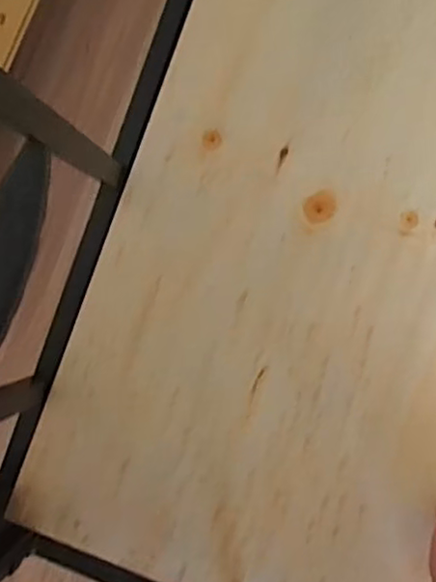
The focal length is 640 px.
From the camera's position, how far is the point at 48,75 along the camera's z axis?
1277 mm

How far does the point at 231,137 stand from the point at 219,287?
0.184m

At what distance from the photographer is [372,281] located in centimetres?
77.2

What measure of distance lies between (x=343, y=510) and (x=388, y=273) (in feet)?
0.924

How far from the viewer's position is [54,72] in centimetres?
127.9

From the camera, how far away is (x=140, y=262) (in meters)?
0.787

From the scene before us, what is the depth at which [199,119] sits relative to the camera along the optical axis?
77.8cm

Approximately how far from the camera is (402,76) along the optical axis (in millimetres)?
765

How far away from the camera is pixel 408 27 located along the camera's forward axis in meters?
0.768

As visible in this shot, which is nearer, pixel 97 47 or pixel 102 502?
pixel 102 502

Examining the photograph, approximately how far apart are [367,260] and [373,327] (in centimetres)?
8.1

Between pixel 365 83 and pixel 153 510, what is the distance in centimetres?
57.4

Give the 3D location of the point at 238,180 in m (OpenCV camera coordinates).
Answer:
(0.025, -0.136, 0.774)

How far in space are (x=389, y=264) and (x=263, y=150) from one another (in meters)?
0.206

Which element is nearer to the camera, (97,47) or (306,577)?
(306,577)

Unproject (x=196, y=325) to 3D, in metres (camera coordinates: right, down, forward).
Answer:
(-0.026, 0.040, 0.779)

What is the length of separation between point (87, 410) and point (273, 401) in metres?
0.225

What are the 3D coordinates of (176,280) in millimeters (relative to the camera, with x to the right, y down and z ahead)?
(-51, -14, 783)

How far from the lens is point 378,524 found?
765 mm

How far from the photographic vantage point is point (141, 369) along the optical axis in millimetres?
785
